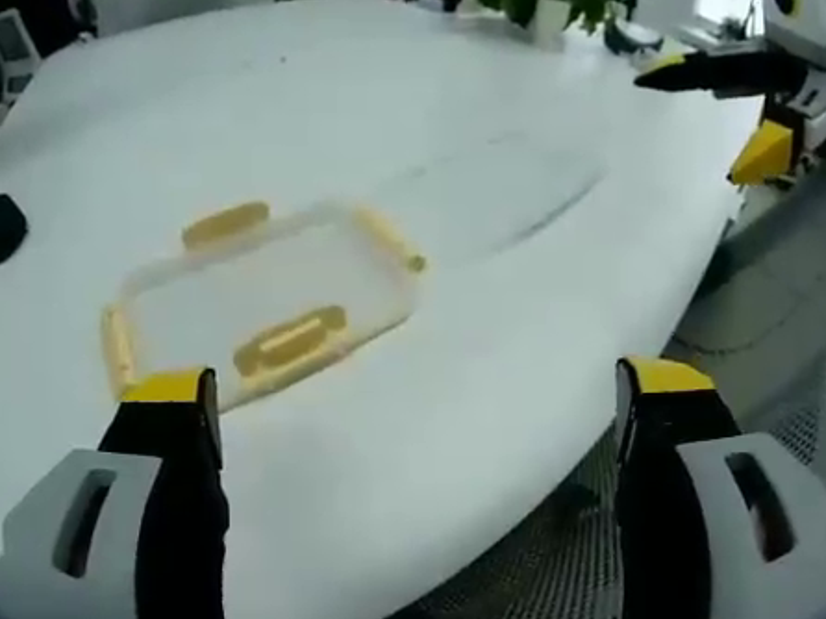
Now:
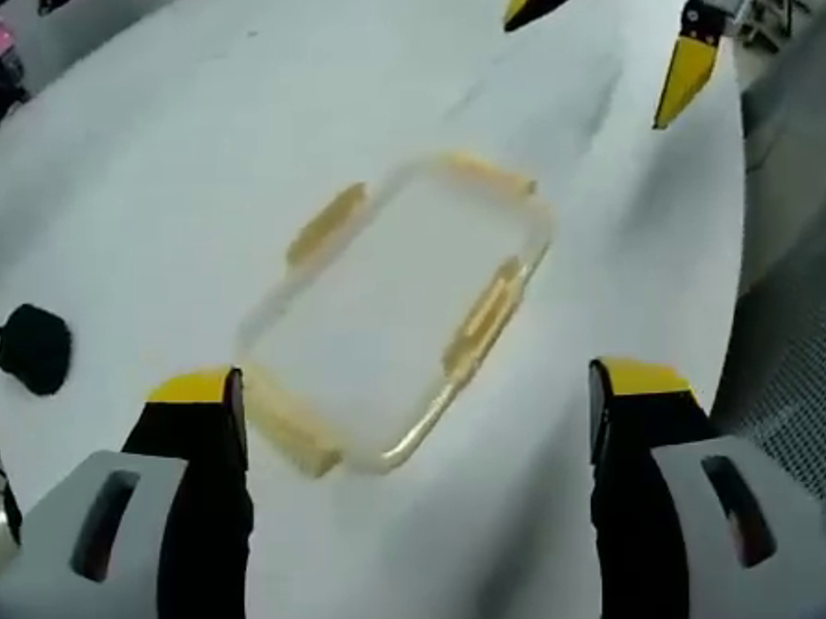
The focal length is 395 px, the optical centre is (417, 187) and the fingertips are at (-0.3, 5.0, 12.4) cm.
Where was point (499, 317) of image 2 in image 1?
[311, 355]
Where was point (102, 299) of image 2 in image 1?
[61, 213]
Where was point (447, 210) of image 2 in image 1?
[336, 255]
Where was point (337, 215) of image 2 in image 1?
[238, 223]
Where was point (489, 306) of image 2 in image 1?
[293, 336]
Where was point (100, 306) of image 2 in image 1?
[57, 218]
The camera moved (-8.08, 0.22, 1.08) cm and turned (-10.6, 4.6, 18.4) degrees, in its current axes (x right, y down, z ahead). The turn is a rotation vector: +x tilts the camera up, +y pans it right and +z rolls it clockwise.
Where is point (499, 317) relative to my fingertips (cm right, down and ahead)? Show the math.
In image 1: (311, 355)
Lens distortion: large, but it has little effect on this depth
With the camera's turn undone = (311, 355) rotated by (10.6, -4.6, -18.4) degrees = (330, 305)
Parallax in x = 330 − 499 = -169 px
Pixels from centre = 330 − 417 = -87 px
Depth = (focal length × move right − pixels from centre × move ahead) ÷ parallax = (395 × (-8.08) − (-87) × 1.08) ÷ (-169) = (-3191.6 − (-93.96)) ÷ (-169) = -3097.64 ÷ (-169) = 18.3 cm
Right of the camera ≈ 4.0 cm
Down from the camera ≈ 6.4 cm
Offset = (right, down, depth) − fingertips = (4.0, 6.4, 18.3) − (-0.3, 5.0, 12.4) = (4.3, 1.4, 5.9) cm
Between the fingers? no
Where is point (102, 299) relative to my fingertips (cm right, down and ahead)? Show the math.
In image 1: (61, 213)
Lens distortion: too large to triangulate
Depth by eye ≈ 21.0 cm
Right of the camera ≈ -22.9 cm
Down from the camera ≈ 8.2 cm
Offset = (right, down, depth) − fingertips = (-22.9, 8.2, 21.0) − (-0.3, 5.0, 12.4) = (-22.6, 3.2, 8.6) cm
Between the fingers? no
